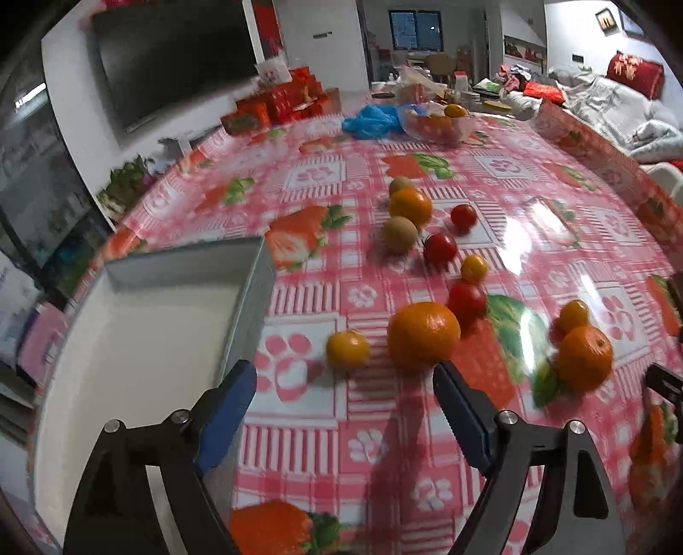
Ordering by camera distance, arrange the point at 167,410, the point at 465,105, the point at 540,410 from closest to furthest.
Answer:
the point at 540,410, the point at 167,410, the point at 465,105

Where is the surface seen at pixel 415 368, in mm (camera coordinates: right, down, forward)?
(38, 40, 130)

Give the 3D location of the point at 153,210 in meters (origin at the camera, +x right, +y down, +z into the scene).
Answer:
(-0.279, -0.119, 0.299)

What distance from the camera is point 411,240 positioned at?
0.18 metres

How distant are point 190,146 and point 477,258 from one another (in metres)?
2.13

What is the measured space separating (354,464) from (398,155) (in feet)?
1.14

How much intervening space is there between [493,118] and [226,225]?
608 mm

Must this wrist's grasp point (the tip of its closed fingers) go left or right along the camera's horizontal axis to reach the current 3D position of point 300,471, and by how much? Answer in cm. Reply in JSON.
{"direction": "left", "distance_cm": 2.1}

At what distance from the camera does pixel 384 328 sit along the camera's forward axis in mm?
157

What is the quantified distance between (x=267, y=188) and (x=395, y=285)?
21.9 cm

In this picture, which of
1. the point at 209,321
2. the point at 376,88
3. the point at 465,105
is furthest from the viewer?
the point at 376,88

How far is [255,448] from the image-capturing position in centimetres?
11.8

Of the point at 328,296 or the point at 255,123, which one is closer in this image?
the point at 328,296

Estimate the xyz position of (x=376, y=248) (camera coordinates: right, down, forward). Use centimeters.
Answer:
(2.5, -3.4, 20.3)

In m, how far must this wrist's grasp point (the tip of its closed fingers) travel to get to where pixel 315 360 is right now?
0.03

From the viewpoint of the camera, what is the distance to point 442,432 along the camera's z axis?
0.367 feet

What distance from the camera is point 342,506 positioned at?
95 mm

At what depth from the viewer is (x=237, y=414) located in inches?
3.38

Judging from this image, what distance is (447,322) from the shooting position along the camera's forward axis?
4.75 inches

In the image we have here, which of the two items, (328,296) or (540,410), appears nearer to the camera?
(540,410)

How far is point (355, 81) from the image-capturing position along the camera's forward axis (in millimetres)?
3480

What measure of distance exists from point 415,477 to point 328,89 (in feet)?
11.39

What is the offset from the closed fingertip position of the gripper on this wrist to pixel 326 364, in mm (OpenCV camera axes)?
(-10, 7, 16)

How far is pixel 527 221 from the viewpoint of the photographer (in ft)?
0.67

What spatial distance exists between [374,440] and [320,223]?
0.18m

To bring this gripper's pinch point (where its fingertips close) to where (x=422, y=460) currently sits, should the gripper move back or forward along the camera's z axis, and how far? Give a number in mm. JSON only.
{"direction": "back", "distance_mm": 26}

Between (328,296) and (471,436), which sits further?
(328,296)
